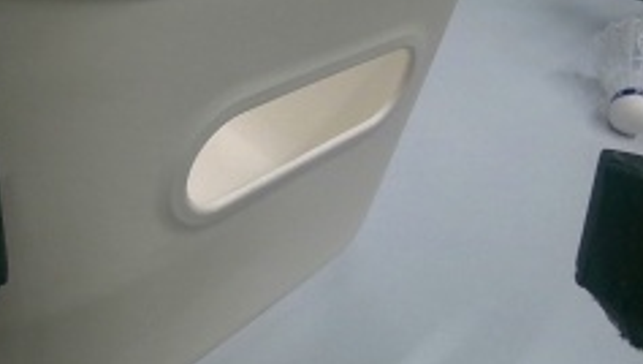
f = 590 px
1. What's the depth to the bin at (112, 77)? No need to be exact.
approx. 9 centimetres
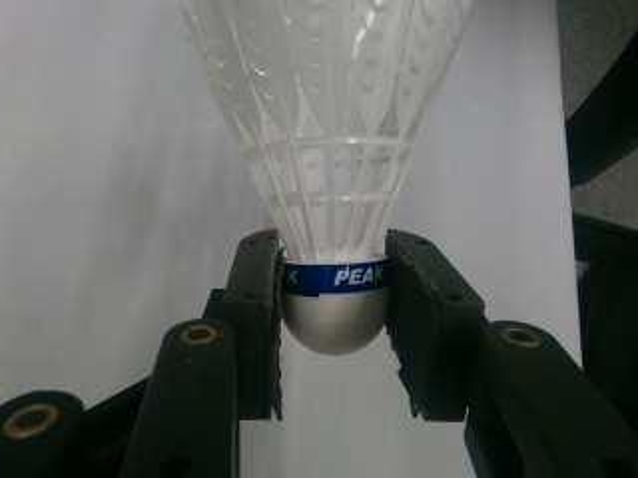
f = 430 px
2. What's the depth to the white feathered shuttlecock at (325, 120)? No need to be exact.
approx. 7 centimetres
